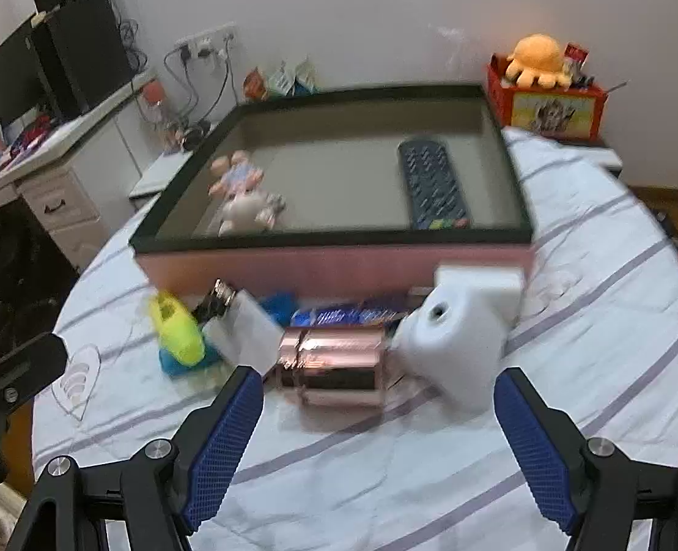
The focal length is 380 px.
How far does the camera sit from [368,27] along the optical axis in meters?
0.962

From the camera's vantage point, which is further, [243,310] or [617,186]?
[617,186]

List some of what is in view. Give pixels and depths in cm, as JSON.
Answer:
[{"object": "remote control", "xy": [433, 183], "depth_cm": 29.1}, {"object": "shallow pink box", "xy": [335, 266], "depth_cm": 23.1}, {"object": "small pink figurine", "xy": [242, 194], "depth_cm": 29.7}, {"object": "shiny copper-coloured cylinder", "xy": [335, 361], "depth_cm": 18.5}]

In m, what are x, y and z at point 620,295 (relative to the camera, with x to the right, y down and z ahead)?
(0.191, 0.013, 0.204)

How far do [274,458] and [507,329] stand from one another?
155 mm

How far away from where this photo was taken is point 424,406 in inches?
7.52

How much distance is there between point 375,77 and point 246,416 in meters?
1.193

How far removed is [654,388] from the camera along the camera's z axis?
0.156 metres

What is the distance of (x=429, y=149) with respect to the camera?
1.067 ft

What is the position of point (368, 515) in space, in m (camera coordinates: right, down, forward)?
(0.012, 0.117, 0.156)

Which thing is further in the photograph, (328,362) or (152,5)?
(152,5)

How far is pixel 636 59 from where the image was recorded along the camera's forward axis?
2.654 ft

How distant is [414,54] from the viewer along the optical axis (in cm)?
100.2

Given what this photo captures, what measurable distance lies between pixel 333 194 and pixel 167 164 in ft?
3.332

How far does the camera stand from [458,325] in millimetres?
167

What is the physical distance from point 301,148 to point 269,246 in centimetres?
21.2

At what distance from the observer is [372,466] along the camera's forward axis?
0.572 feet

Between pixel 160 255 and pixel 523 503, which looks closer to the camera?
pixel 523 503
